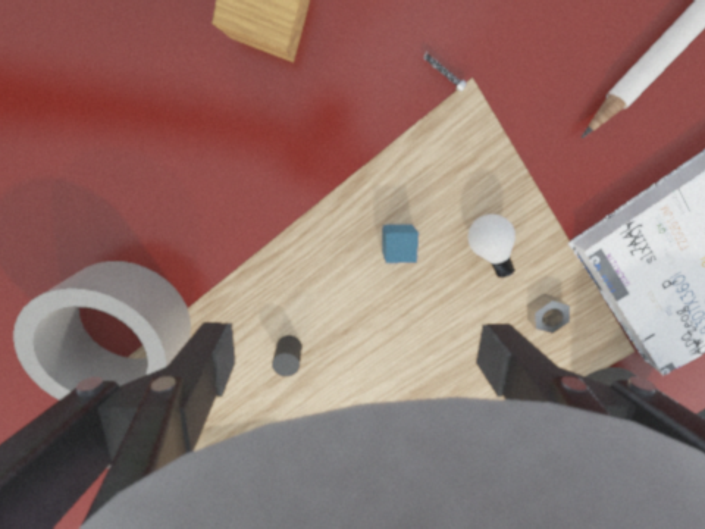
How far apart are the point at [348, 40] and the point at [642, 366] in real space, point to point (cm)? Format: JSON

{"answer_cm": 35.4}

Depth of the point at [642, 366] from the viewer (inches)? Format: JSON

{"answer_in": 13.0}

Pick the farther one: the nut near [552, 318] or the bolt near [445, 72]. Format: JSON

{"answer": "nut"}

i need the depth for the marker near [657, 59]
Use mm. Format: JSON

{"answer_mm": 227}

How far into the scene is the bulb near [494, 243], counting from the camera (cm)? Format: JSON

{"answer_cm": 24.7}

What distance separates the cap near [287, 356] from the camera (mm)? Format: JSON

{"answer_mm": 276}

